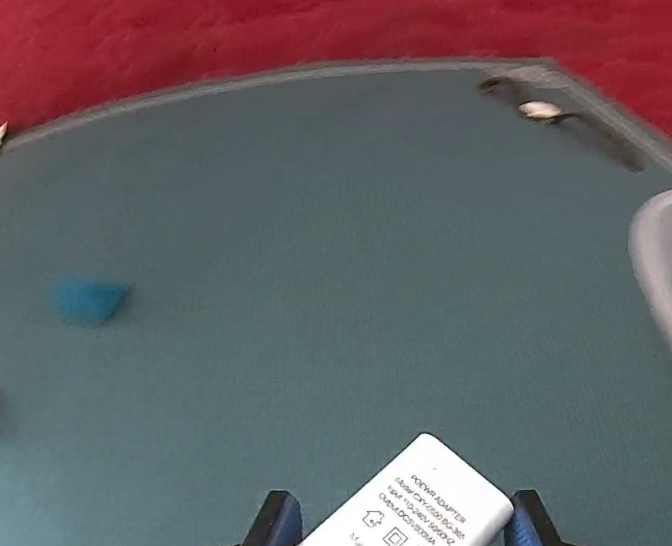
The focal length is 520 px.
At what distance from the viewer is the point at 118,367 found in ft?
0.706

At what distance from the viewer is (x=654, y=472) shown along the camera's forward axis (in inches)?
6.20

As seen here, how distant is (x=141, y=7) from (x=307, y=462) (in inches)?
18.52

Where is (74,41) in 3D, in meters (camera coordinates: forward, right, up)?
(0.440, -0.268, 0.244)

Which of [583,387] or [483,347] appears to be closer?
[583,387]

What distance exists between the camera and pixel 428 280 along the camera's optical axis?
0.248 metres

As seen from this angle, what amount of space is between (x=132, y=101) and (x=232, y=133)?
167 mm

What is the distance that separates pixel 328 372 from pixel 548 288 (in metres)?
0.118

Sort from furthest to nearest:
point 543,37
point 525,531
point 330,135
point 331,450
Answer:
point 543,37 > point 330,135 > point 331,450 > point 525,531

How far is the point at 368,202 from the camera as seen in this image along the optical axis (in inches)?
12.01

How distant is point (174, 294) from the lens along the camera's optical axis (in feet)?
0.822

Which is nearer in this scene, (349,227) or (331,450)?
(331,450)

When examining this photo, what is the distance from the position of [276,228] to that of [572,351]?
0.553 feet

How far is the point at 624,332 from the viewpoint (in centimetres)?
21.5

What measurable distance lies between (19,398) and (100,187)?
0.613 ft

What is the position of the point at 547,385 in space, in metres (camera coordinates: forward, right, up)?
(0.194, 0.086, -0.045)

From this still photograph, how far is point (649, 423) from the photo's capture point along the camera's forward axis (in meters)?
0.175

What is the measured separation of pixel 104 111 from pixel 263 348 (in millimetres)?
379

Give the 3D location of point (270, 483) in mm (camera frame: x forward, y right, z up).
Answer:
(169, -24, -72)

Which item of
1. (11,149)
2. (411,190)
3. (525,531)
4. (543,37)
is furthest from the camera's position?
(543,37)

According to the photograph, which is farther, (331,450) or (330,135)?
(330,135)

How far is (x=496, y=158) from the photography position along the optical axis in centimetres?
34.9

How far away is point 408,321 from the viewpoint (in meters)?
0.227
